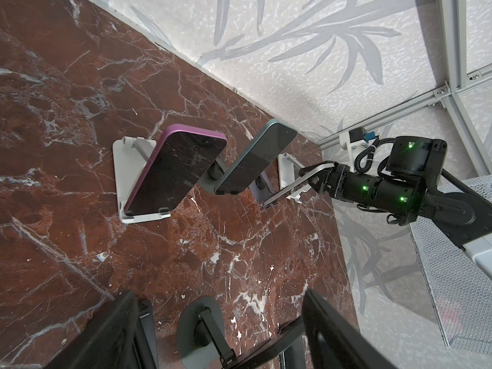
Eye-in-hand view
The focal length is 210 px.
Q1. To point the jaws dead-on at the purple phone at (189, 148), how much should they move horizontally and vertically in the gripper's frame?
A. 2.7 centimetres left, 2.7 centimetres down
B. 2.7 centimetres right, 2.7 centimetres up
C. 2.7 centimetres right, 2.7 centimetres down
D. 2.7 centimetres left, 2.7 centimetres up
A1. D

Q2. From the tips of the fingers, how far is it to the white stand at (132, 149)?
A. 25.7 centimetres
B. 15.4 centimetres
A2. A

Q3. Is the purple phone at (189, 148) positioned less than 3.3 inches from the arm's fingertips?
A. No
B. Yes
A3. A

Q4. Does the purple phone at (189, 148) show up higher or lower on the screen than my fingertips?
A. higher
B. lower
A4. A

